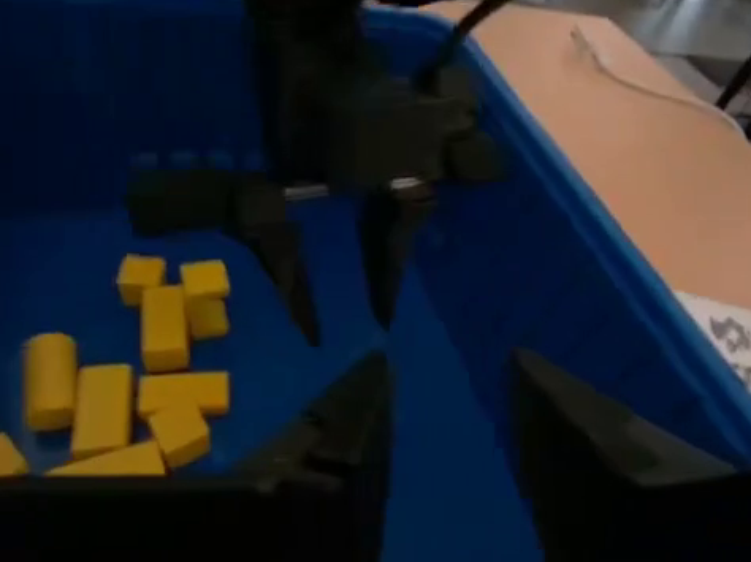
How long is the yellow cylinder at its longest point, in inches?
Answer:
close to 2.6 inches
Need depth of the yellow cylinder from the camera. (Unit: inches)
Answer:
The camera is 13.9 inches from the yellow cylinder.
